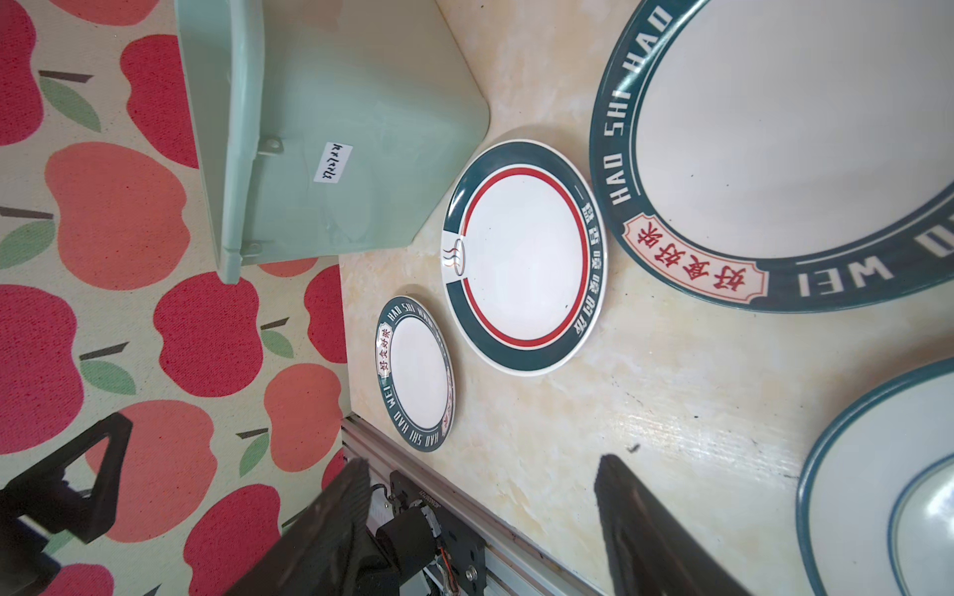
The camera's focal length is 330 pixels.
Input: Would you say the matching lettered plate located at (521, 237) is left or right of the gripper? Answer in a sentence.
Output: The matching lettered plate located at (521, 237) lies to the gripper's right.
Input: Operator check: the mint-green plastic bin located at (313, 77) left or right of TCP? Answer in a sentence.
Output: For alignment with the mint-green plastic bin located at (313, 77), the direction of travel is left.
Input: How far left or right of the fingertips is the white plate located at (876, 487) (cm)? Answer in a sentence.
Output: Compared with the fingertips, the white plate located at (876, 487) sits off to the side by 17.2 cm to the right.
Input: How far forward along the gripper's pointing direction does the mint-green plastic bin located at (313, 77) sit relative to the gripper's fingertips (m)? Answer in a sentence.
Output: To be level with the mint-green plastic bin located at (313, 77), the gripper must still advance 0.161 m.
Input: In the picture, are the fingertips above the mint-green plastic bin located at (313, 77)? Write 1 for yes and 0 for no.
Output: 0.
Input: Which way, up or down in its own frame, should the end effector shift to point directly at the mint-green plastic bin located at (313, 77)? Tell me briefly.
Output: The gripper should go up.
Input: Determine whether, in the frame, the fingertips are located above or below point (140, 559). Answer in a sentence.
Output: The fingertips appear above point (140, 559) in the frame.
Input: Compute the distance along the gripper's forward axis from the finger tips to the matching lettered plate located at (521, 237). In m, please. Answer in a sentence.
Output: The approach-axis offset between the TCP and the matching lettered plate located at (521, 237) is 0.211 m.
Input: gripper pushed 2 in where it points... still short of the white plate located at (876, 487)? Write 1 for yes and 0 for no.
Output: 0
